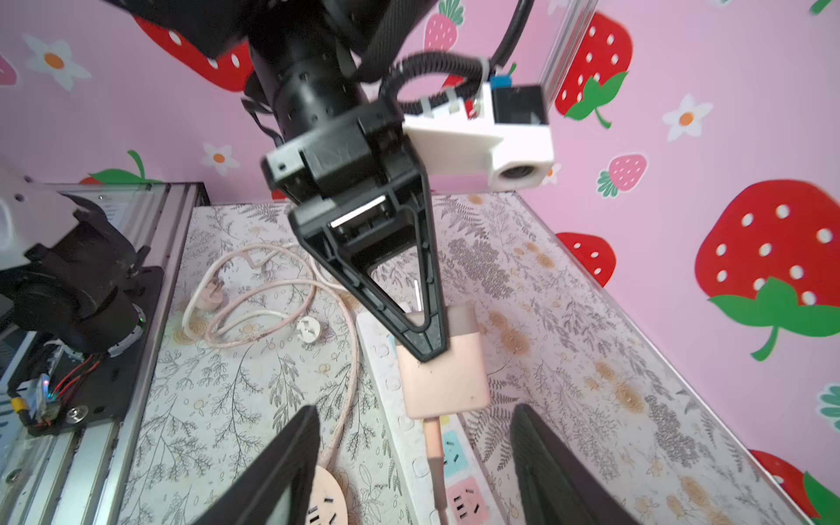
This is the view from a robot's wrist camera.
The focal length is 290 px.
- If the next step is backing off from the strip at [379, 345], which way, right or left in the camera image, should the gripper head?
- right
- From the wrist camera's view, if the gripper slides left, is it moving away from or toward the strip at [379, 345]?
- toward
